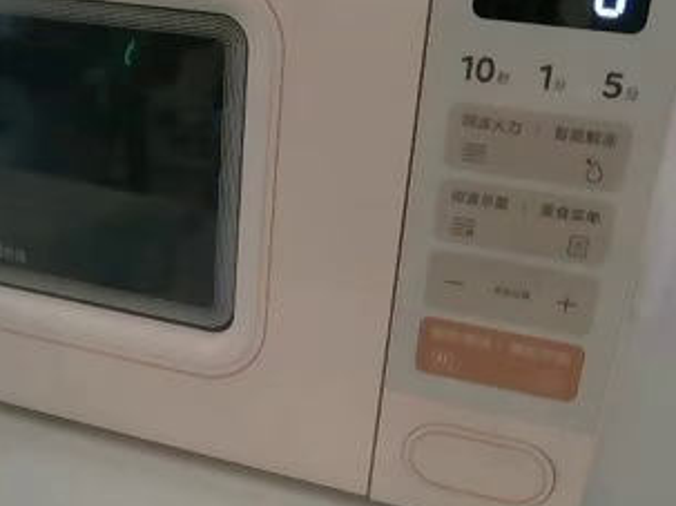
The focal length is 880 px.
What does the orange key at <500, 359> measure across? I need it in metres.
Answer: 0.022 m
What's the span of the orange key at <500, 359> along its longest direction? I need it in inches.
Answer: 2.3 in
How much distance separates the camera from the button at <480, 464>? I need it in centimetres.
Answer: 33.4 cm
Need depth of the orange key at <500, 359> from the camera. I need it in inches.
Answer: 12.5 in
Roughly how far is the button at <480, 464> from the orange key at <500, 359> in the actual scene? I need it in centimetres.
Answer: 4.5 cm
